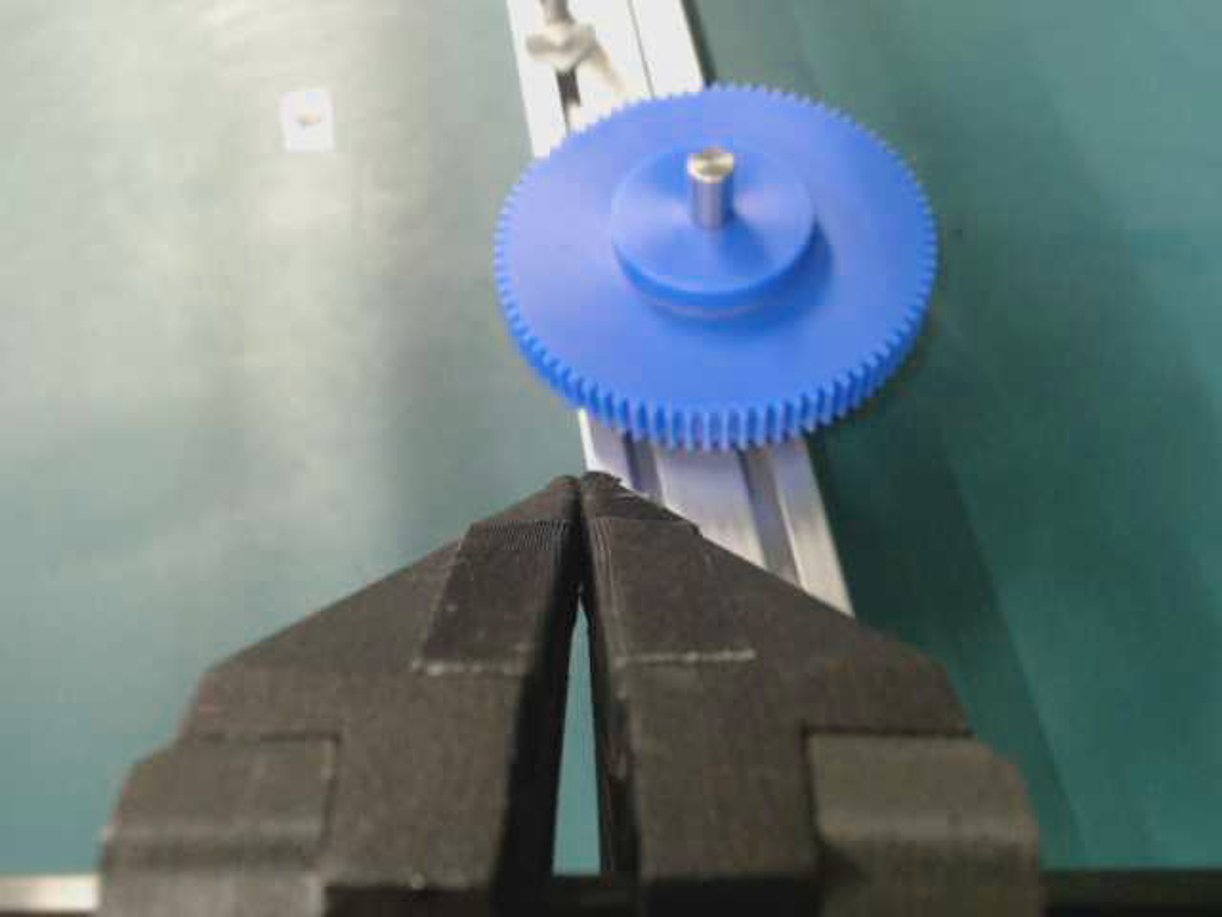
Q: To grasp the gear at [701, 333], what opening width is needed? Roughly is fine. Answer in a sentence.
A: The real width of the gear at [701, 333] is roughly 12 centimetres.
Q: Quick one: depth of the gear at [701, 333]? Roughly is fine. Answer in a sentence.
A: Relative to the camera, the gear at [701, 333] sits at a depth of 32 centimetres.
